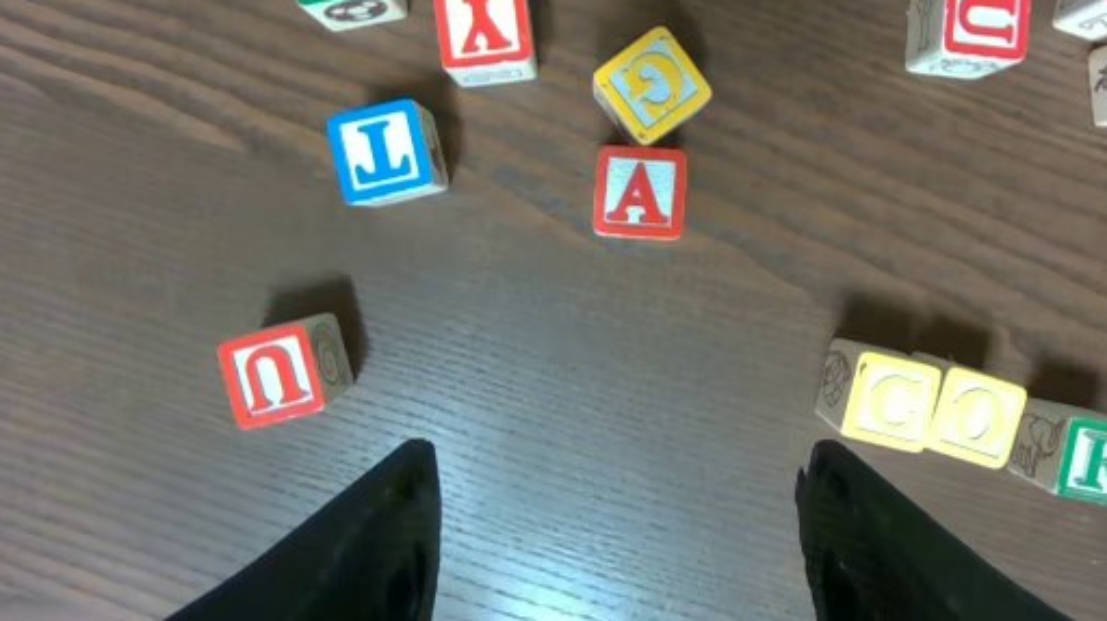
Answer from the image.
Q: How much is the width of the yellow-topped cube at [650, 89]? Report lengths in cm.
A: 3.2 centimetres
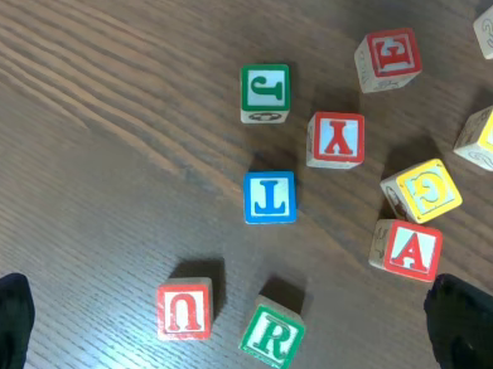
Q: How much is the width of the red-lettered cube at [185, 292]? Report lengths in cm.
A: 3.2 centimetres
